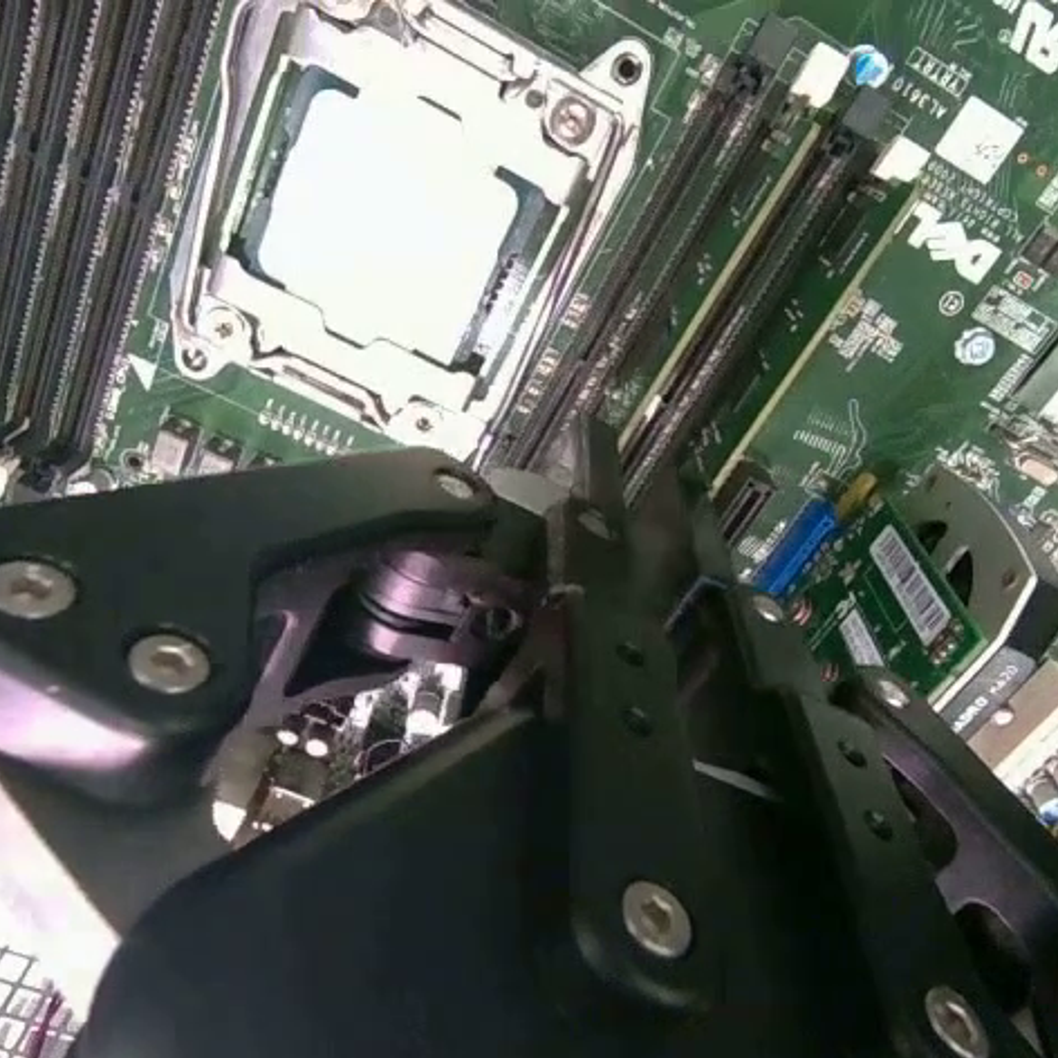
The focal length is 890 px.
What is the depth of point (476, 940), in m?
0.064
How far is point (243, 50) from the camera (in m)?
0.163
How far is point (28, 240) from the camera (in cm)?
18.0
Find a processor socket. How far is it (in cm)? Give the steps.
Location: (431, 173)
Edge pixels: (231, 167), (583, 258)
Size in the image = √((583 - 231)² + (258 - 167)²) = 364 px
Physical size ≈ 7.1 cm
Distance from the camera = focal length × physical size / size in the image = 890 × 7.1 / 364 = 17.4 cm
